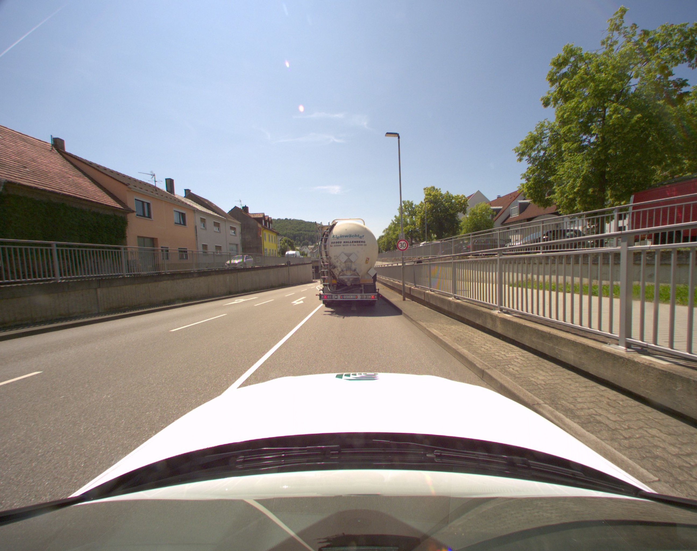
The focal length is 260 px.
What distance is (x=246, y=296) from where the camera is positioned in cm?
1960

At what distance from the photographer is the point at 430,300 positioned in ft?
31.5

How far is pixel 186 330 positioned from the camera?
7318mm

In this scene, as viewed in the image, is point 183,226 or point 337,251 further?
point 183,226

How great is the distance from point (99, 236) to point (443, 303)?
21452 millimetres

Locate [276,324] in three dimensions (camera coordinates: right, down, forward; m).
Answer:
(-2.41, 1.56, 8.14)

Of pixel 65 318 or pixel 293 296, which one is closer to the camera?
pixel 65 318

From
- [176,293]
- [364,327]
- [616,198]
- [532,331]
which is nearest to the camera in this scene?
[532,331]

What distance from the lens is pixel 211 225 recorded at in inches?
1260

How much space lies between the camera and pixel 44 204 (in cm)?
1384

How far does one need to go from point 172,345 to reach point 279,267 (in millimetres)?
28913

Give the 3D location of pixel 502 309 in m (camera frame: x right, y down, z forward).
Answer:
(3.09, 0.72, 5.41)

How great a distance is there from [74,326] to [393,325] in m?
9.77

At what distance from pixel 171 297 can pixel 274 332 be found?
33.5 feet

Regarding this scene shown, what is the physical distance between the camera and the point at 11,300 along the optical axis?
7.43m

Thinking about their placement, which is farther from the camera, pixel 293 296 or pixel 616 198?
pixel 293 296

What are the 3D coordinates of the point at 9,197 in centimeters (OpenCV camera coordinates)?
(-1649, -363, 1249)

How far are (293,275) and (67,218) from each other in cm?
2852

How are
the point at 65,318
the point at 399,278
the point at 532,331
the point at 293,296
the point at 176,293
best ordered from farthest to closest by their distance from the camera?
the point at 293,296 → the point at 399,278 → the point at 176,293 → the point at 65,318 → the point at 532,331

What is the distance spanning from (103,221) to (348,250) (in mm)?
17736

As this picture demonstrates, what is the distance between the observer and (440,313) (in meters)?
8.67

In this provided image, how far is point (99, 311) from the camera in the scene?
9963 millimetres

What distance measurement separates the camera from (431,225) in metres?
27.0
